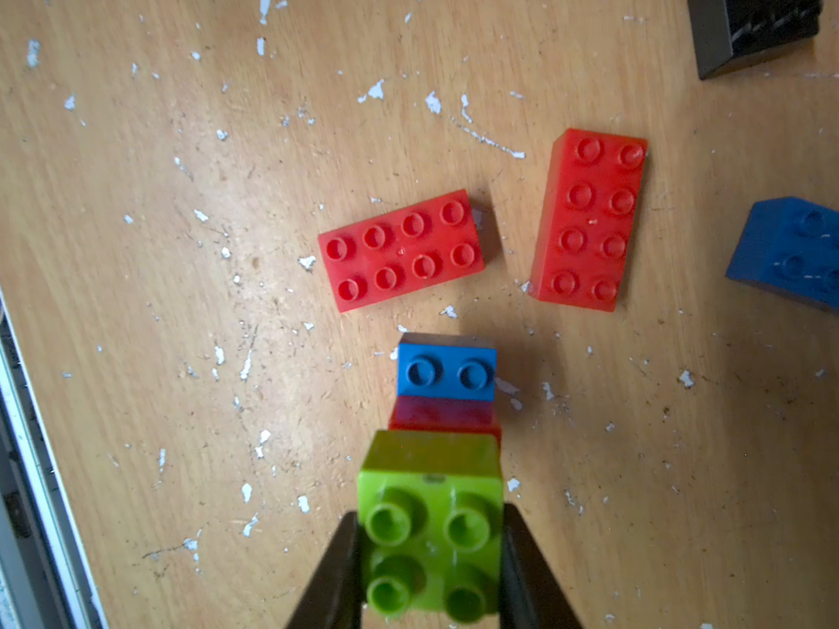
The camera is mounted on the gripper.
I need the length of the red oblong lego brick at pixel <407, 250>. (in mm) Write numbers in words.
Sixty-two millimetres

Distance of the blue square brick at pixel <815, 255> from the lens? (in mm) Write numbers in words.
One hundred forty-nine millimetres

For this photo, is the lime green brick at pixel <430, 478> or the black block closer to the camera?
The lime green brick

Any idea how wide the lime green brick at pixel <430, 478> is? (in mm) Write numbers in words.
Twenty-eight millimetres

